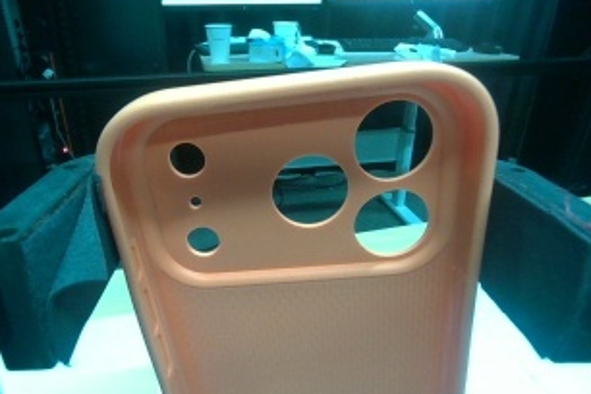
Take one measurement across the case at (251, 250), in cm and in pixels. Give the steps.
Actual span ≈ 7.6 cm
Edges: (120, 250), (481, 250)
Apparent span = 481 − 120 = 361 px
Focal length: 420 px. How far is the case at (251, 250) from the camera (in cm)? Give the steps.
Distance = focal length × actual span / apparent span = 420 × 7.6 / 361 = 8.8 cm
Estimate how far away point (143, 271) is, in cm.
9.4
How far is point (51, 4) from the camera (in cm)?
160.7
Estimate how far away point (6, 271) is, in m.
0.067
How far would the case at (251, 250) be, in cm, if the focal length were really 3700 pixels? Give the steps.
Distance = focal length × actual span / apparent span = 3700 × 7.6 / 361 = 77.9 cm
